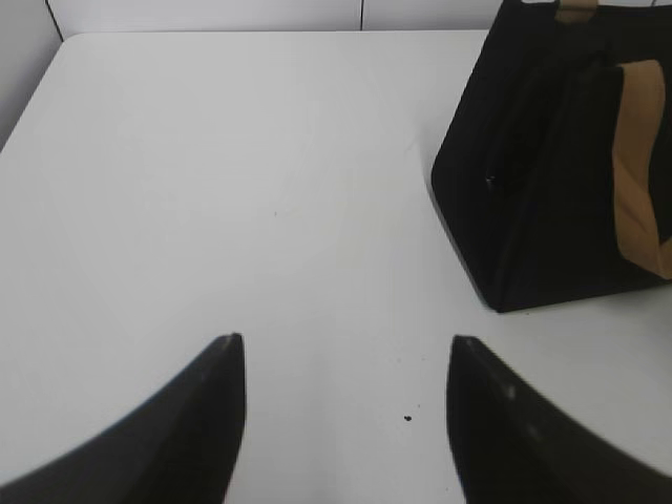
1. distance from camera to the surface at (x=301, y=400)?
1: 19.1 cm 2: 5.3 cm 3: 10.1 cm 4: 36.3 cm
4
2. What depth would a depth sensor at the camera report for the surface at (x=155, y=448)?
1: 4.8 cm 2: 7.3 cm 3: 3.1 cm 4: 11.3 cm
2
3. For this image, is the camera closer to the surface at (x=458, y=420) or not, when compared with the surface at (x=530, y=266)?
1: No 2: Yes
2
4. What is the depth value of the surface at (x=609, y=182)?
1: 34.6 cm 2: 16.2 cm 3: 7.6 cm 4: 73.6 cm
1
5. Find the depth of the surface at (x=485, y=113).
1: 38.7 cm 2: 16.1 cm 3: 10.4 cm 4: 25.0 cm
1
6. Give me the depth of the surface at (x=623, y=64).
1: 51.8 cm 2: 30.9 cm
2
7. Estimate how far the surface at (x=530, y=266) lies from the surface at (x=458, y=420) in the physical scene.
1: 53.4 cm 2: 29.4 cm
2
